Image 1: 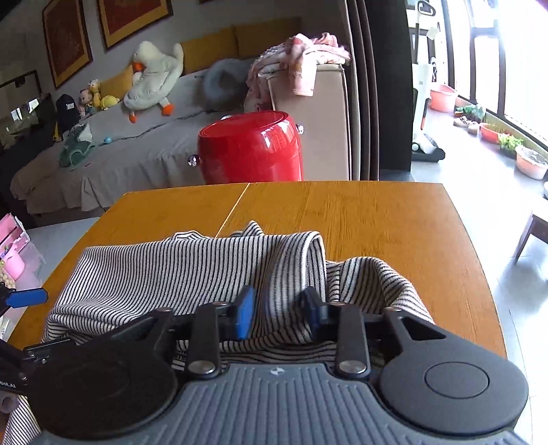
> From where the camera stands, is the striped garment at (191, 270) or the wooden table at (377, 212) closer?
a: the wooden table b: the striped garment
b
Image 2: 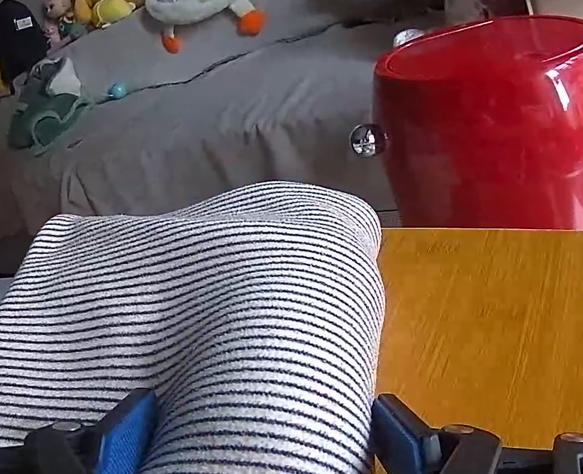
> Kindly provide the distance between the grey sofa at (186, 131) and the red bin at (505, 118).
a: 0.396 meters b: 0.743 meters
b
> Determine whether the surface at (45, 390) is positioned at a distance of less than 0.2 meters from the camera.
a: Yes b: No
a
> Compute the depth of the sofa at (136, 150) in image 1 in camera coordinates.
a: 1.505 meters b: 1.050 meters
b
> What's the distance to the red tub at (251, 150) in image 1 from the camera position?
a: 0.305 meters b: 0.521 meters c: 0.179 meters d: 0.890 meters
b
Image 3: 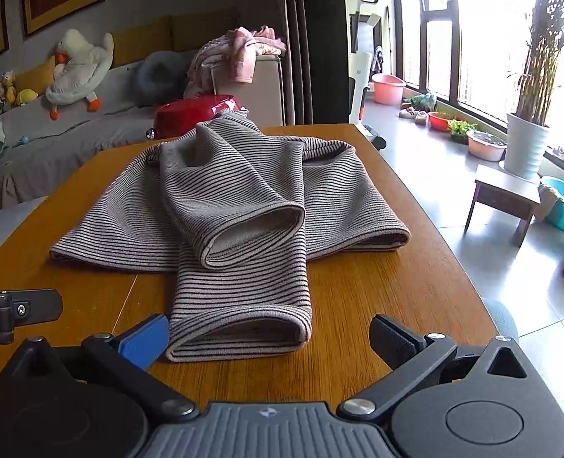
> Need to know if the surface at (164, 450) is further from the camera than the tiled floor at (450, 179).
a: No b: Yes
a
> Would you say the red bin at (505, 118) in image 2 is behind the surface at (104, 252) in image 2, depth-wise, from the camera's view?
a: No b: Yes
b
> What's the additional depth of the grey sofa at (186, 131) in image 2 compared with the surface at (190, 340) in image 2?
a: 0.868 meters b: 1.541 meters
a
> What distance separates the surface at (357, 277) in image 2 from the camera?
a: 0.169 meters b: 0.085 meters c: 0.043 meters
a
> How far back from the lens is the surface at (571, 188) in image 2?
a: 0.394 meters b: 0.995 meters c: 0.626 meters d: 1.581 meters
a
